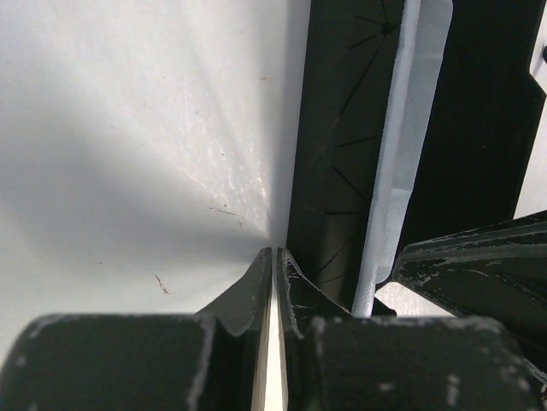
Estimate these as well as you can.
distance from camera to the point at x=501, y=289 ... 0.112 m
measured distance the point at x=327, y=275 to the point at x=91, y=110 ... 0.108 m
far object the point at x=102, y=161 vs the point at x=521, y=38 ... the point at x=521, y=38
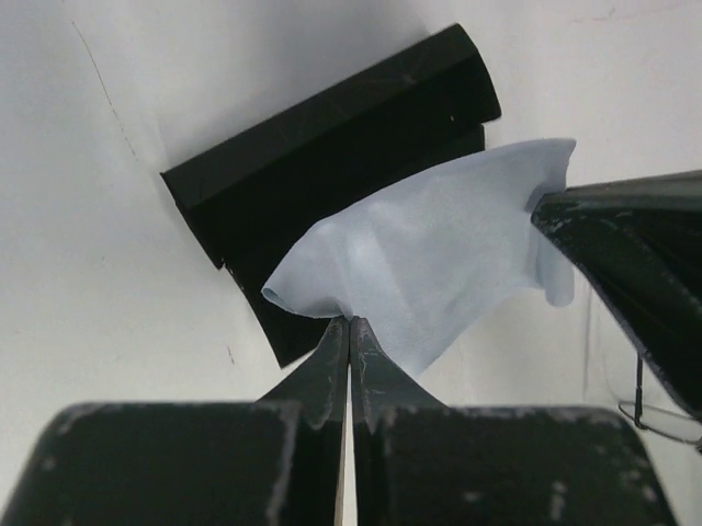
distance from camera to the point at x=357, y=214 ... 0.145 m
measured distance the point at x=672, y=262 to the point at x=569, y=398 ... 0.204 m
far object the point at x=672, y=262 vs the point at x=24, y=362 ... the point at x=24, y=362
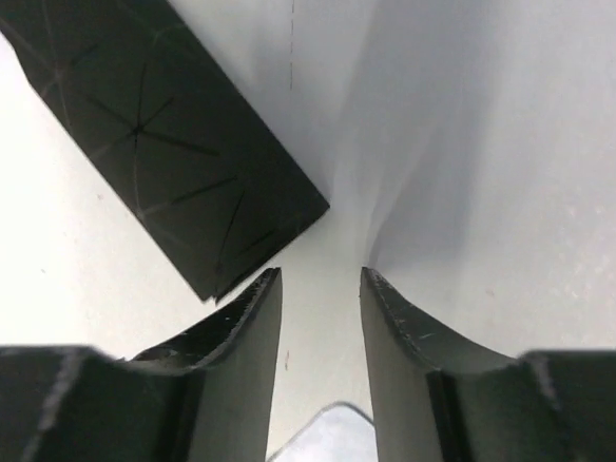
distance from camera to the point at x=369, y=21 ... 0.133 m
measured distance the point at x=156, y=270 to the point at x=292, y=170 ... 0.096 m
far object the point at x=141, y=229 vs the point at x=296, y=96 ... the point at x=141, y=229
